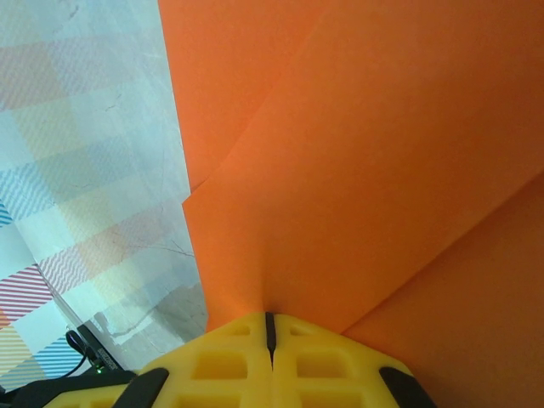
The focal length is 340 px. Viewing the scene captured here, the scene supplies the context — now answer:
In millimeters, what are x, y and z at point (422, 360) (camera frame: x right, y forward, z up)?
(29, 62, -29)

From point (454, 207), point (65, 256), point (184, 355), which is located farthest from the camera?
point (65, 256)

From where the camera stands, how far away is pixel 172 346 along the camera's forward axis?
0.185 metres

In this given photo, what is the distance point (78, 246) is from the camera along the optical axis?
245mm

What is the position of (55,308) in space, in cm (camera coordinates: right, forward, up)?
(-40.5, 63.1, -19.6)

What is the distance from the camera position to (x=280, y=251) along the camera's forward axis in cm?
7.7

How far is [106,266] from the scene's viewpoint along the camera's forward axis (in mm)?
210

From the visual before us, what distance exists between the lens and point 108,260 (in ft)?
0.655

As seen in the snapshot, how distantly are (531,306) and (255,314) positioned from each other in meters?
0.060

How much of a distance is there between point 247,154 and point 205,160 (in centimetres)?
1.6

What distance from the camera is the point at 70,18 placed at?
3.87 inches

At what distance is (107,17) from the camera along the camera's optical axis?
8.5 cm

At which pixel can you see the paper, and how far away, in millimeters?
(357, 170), 54 millimeters

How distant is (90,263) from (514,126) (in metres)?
0.262

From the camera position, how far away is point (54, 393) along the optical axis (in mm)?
120

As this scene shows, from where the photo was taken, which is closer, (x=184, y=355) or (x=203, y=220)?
(x=184, y=355)

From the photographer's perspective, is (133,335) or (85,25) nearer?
(85,25)
